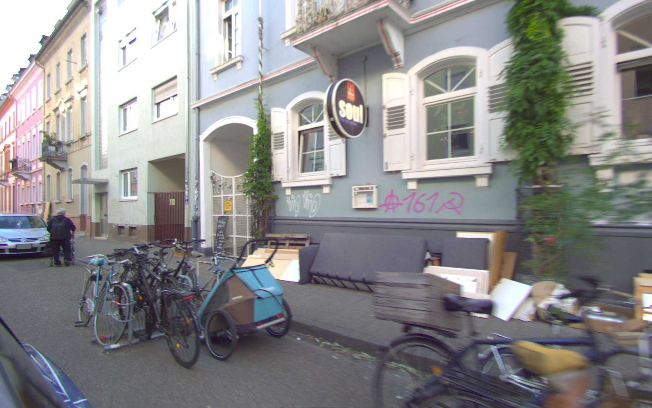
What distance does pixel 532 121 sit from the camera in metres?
4.37

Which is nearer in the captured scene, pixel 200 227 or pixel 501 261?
pixel 501 261

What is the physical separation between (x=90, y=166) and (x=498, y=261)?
1891cm

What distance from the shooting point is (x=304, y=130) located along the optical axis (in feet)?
26.3

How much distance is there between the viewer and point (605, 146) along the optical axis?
4.13 m

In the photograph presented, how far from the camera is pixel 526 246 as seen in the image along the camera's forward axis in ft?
15.4

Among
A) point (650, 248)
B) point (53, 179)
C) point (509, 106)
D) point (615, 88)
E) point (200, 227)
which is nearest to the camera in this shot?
point (650, 248)

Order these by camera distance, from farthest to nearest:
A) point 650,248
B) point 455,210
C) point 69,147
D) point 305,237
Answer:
point 69,147, point 305,237, point 455,210, point 650,248

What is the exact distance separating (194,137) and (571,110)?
9514 mm

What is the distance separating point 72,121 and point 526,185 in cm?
2268

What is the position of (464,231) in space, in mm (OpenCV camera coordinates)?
(2213, 425, 5222)

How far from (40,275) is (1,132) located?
136 feet

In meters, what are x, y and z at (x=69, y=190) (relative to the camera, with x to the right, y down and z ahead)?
(-14.77, -0.69, 19.92)

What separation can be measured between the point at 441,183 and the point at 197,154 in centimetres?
755

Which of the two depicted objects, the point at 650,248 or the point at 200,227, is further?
the point at 200,227

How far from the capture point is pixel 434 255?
17.3ft

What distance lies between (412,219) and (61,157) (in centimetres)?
2299

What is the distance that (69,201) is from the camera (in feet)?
62.7

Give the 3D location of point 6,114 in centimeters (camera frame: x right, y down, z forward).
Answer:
(-3217, -880, 3463)

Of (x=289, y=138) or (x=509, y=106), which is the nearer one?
(x=509, y=106)

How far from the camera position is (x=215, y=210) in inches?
414

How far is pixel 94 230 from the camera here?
16.7 meters

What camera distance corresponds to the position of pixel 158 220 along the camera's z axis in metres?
13.0
